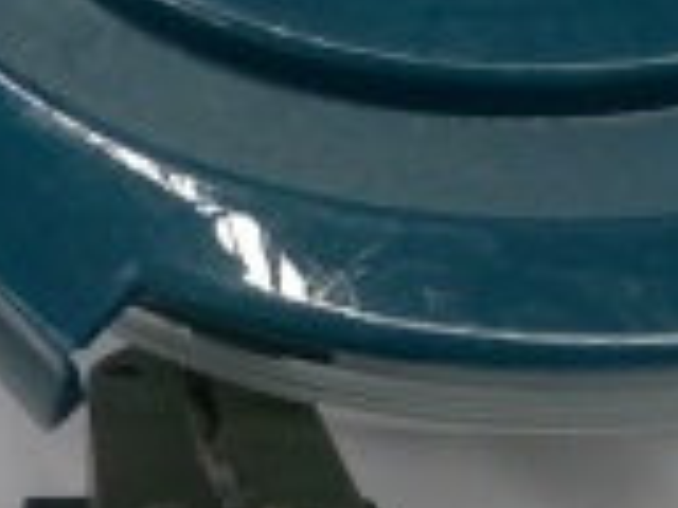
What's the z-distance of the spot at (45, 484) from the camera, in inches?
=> 5.6
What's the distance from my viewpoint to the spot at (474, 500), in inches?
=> 5.6
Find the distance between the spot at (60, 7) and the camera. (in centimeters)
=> 8.2
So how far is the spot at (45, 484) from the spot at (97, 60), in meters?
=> 0.077
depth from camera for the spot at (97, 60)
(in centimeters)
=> 8.0
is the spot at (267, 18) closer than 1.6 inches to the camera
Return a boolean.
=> False
